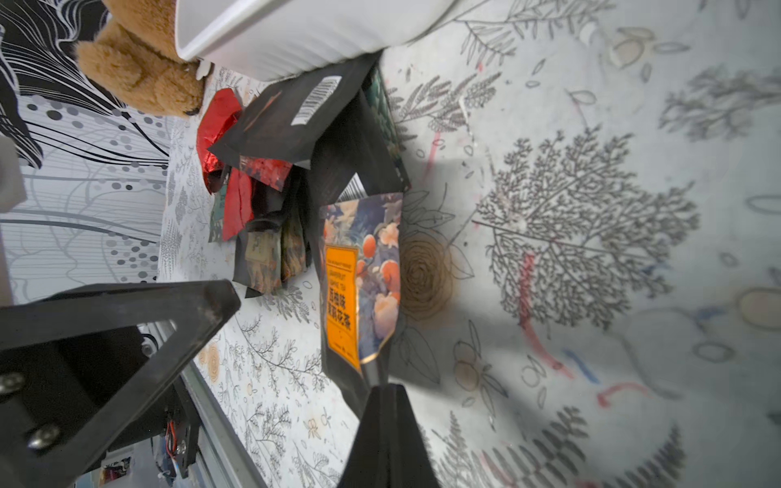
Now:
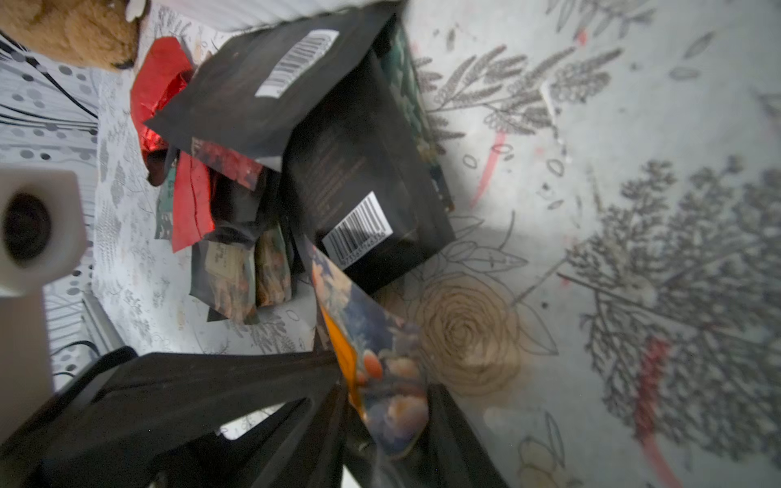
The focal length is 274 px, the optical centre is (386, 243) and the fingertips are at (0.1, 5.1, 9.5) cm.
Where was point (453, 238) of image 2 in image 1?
[411, 207]
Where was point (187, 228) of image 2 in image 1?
[233, 221]
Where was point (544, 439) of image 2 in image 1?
[469, 340]
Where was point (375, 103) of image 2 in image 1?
[357, 120]
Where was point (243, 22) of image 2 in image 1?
[277, 74]
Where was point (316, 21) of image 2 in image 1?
[326, 70]
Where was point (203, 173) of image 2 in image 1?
[247, 180]
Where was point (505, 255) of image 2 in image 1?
[442, 213]
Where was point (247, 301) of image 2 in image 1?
[274, 276]
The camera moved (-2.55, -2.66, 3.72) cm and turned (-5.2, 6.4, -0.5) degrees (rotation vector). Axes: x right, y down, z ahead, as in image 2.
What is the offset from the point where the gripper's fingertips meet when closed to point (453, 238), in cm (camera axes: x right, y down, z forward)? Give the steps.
In image 1: (411, 207)
Lens distortion: small
With the camera's turn undone = (411, 207) rotated by (5.2, -6.4, 0.5) degrees = (381, 182)
Parallax in x = 381 − 453 = -72 px
Pixels from centre = 381 − 386 = -5 px
Depth = (focal length × move right − pixels from centre × move ahead) / parallax = (274 × (-2.55) − (-5) × 3.72) / (-72) = (-698.7 − (-18.6)) / (-72) = -680.1 / (-72) = 9.4 cm
Right of the camera = (x − centre x) × depth / focal length = (453 − 386) × 9.4 / 274 = 2.3 cm
Down from the camera = (y − centre y) × depth / focal length = (238 − 243) × 9.4 / 274 = -0.2 cm
From the fingertips = (right, down, depth) − fingertips = (2.3, -0.2, 9.4) − (0.1, 5.1, 9.5) = (2.2, -5.3, -0.1) cm
Between the fingers? no
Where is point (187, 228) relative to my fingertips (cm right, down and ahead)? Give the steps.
In image 1: (233, 221)
Lens distortion: small
With the camera's turn undone = (233, 221) rotated by (5.2, -6.4, 0.5) degrees = (188, 192)
Parallax in y = 192 − 228 = -36 px
Pixels from centre = 192 − 243 = -51 px
Depth = (focal length × move down − pixels from centre × move ahead) / parallax = (274 × (-2.66) − (-51) × 3.72) / (-36) = (-728.84 − (-189.72)) / (-36) = -539.12 / (-36) = 15.0 cm
Right of the camera = (x − centre x) × depth / focal length = (187 − 386) × 15.0 / 274 = -10.9 cm
Down from the camera = (y − centre y) × depth / focal length = (228 − 243) × 15.0 / 274 = -0.8 cm
From the fingertips = (right, down, depth) − fingertips = (-10.9, -0.8, 15.0) − (0.1, 5.1, 9.5) = (-11.0, -5.9, 5.5) cm
Between the fingers? no
